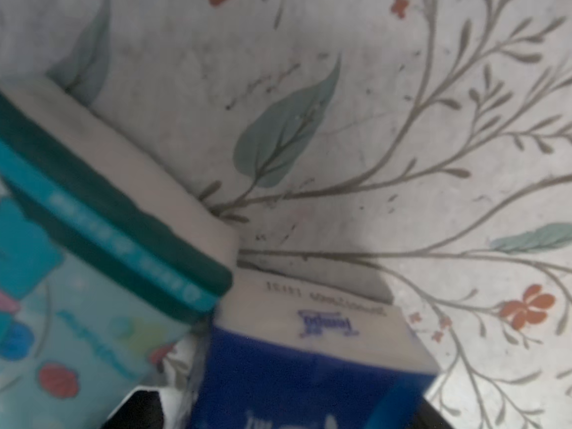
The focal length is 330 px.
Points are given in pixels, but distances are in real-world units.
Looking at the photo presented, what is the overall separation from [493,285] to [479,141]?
4.1 centimetres

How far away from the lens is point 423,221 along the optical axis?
8.9 centimetres

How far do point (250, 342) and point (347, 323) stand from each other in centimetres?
2.6

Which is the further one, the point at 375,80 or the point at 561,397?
the point at 561,397

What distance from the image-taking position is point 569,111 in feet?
0.271

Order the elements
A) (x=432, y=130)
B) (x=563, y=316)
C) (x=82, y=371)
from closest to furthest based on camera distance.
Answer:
(x=82, y=371) → (x=432, y=130) → (x=563, y=316)

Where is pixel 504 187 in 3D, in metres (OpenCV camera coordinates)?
(0.056, -0.006, 0.088)

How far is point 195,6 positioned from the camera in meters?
0.067

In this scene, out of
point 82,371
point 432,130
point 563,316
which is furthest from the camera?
point 563,316

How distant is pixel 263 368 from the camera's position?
0.215 ft

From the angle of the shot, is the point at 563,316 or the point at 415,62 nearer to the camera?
the point at 415,62

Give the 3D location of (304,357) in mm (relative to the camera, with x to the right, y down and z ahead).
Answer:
(4, 26, 66)

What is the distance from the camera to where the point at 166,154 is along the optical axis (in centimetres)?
7.7

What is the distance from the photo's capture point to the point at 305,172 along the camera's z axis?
0.268 feet

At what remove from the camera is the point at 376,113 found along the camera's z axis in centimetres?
7.8

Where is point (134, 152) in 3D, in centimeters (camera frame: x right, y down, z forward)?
(-3.2, -1.2, 7.0)

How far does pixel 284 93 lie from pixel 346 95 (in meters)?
0.014

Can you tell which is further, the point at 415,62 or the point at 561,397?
the point at 561,397

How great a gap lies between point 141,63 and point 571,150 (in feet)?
0.341

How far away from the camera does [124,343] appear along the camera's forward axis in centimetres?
5.9

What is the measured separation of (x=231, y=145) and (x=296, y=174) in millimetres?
17

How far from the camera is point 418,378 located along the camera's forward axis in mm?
72

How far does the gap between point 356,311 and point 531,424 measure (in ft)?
0.301
